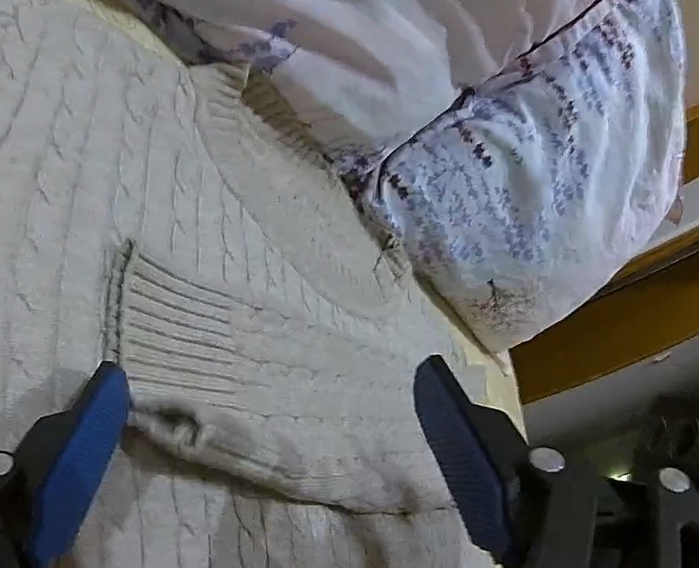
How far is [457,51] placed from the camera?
0.901 feet

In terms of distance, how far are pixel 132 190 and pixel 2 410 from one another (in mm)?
92

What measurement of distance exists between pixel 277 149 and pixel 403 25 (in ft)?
0.329

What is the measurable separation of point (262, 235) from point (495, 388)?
0.473m

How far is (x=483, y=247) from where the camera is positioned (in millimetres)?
393

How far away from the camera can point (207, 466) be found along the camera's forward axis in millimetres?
141

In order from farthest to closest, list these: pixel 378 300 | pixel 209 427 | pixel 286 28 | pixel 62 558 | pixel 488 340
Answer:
pixel 488 340, pixel 378 300, pixel 286 28, pixel 209 427, pixel 62 558

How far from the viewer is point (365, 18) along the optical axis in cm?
21.8

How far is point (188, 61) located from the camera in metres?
0.217

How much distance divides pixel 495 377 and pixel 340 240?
0.418m

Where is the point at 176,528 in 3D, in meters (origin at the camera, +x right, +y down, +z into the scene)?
(-0.048, 0.074, 0.123)

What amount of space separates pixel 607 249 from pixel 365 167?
315 millimetres

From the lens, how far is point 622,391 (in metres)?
2.007

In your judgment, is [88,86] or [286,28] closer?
[88,86]

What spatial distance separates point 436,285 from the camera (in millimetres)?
438

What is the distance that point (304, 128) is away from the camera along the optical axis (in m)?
0.266

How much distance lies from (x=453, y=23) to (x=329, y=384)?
8.50 inches

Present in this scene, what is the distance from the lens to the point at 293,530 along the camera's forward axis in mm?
169

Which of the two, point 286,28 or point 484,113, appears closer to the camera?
point 286,28

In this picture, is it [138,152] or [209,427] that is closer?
[209,427]

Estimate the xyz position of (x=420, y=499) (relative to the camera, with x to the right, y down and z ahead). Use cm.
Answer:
(4.6, 12.7, 26.2)

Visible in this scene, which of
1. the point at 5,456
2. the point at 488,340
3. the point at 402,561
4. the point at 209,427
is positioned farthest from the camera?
the point at 488,340

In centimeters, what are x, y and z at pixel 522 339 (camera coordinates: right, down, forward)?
(21.5, 7.0, 56.5)
